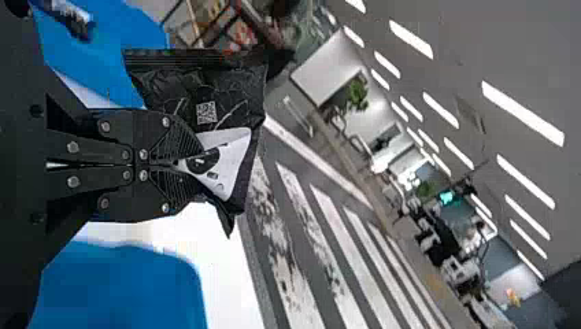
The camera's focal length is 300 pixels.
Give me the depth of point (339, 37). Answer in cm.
Point (339, 37) sits about 724.2 cm away.
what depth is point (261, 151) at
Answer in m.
About 3.346 m from the camera.
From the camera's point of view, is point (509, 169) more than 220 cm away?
Yep
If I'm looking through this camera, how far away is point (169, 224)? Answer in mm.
About 414 mm.
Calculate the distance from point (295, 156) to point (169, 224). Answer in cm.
395.4 cm
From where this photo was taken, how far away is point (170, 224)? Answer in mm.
Somewhere near 417 mm.
